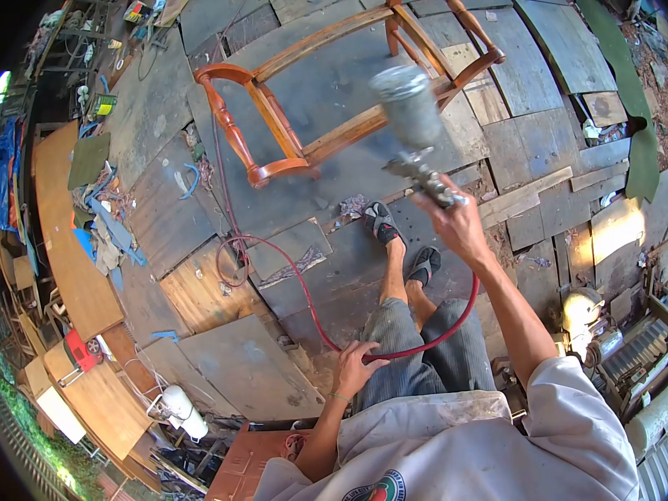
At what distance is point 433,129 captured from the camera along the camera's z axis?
1.000ft

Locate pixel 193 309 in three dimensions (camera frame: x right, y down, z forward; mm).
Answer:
(-914, 375, 1446)

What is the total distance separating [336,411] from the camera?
431mm

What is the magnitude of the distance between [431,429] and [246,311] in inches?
48.32

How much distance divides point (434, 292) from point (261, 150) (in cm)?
104.0

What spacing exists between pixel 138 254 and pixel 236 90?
1.22 meters

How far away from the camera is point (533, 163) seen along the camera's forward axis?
0.88m

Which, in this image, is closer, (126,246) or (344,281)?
(344,281)

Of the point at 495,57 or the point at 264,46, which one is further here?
the point at 264,46

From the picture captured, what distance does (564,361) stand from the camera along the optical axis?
210 millimetres

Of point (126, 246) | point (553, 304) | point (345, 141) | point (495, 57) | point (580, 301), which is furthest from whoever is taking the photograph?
point (126, 246)

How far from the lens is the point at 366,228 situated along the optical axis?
1.05m

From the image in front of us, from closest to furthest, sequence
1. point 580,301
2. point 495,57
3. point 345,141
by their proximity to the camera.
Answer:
point 495,57, point 345,141, point 580,301

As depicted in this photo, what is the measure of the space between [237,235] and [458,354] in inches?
42.55

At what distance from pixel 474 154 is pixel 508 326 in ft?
2.96

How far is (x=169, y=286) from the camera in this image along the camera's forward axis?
4.674ft

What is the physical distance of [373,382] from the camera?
0.50m

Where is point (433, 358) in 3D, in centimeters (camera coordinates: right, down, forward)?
(24.2, 26.6, 55.6)

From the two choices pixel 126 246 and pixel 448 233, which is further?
pixel 126 246

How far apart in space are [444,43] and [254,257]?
1.40 meters

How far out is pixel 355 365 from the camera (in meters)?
0.49

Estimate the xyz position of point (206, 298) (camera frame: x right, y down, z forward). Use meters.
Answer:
(-0.781, 0.286, 1.401)

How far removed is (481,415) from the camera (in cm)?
35.7
